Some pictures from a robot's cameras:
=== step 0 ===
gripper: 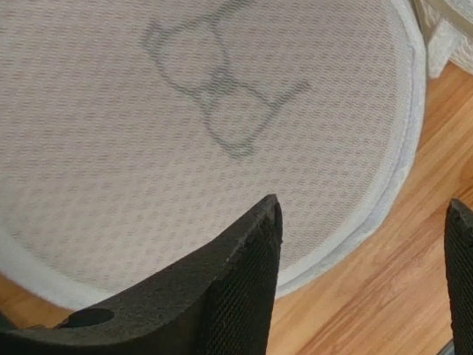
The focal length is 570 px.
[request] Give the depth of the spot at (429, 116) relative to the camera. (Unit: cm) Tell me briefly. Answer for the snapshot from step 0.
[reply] It's roughly 23.0 cm from the lens.
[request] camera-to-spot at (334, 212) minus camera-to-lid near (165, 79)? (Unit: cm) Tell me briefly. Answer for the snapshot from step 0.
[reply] by 3.4 cm
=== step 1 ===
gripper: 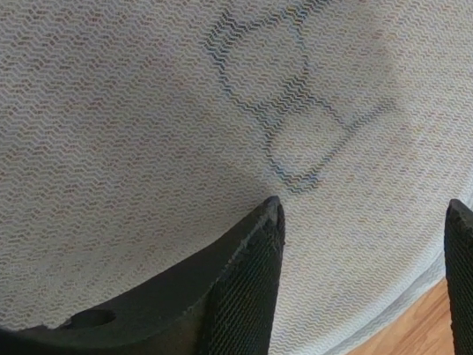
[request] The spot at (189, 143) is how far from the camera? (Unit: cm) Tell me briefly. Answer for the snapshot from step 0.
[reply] 20.2 cm or so.
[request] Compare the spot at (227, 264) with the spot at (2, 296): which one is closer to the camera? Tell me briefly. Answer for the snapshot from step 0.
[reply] The spot at (227, 264) is closest.
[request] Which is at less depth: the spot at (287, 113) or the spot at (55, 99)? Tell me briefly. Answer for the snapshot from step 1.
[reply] Pretty sure it's the spot at (55, 99).
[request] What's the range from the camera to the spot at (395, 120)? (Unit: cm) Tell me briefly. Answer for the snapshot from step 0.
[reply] I'd say 21.6 cm.
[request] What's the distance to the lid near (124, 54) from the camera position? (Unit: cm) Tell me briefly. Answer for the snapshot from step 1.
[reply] Approximately 11.5 cm.
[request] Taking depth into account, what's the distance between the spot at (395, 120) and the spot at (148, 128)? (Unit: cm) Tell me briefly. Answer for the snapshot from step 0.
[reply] I get 9.2 cm.
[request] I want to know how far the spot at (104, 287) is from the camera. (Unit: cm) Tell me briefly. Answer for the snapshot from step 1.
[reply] It's roughly 13.7 cm from the lens.
